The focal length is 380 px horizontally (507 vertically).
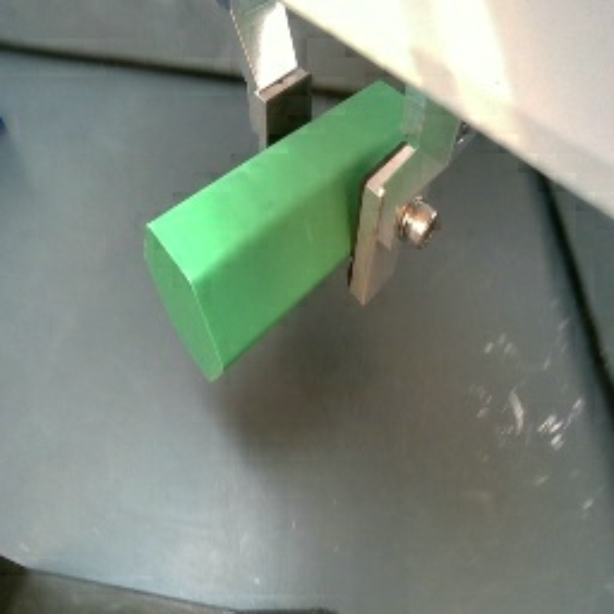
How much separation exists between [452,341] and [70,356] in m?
0.18

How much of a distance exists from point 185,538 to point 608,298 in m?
0.20

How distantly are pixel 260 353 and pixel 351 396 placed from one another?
1.71 inches

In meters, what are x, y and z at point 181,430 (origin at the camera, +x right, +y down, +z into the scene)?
(-0.049, 0.037, 0.154)

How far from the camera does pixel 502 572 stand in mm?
133

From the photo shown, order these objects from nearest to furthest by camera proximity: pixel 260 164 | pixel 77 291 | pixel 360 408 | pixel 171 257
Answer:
pixel 171 257 < pixel 260 164 < pixel 360 408 < pixel 77 291

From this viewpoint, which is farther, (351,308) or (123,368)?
(351,308)

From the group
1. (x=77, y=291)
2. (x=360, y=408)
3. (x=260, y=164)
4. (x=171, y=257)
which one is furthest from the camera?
(x=77, y=291)

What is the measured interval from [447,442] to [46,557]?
15.4 cm

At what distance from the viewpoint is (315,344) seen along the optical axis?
0.18 metres

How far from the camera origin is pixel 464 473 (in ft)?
0.49

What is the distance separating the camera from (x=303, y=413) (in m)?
0.16

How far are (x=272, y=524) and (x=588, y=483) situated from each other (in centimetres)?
12.7

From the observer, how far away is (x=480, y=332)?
0.18 m

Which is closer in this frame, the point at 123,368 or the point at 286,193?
the point at 286,193

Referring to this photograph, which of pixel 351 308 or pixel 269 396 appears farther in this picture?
pixel 351 308

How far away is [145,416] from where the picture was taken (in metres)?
0.16

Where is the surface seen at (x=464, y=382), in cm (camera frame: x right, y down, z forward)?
(7.4, 2.5, 16.9)

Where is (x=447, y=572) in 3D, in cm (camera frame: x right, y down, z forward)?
(5.3, 7.0, 13.3)

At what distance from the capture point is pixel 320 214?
0.404ft

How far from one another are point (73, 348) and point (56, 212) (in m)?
0.08

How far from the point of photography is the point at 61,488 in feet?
0.46

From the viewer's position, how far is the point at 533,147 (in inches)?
2.50
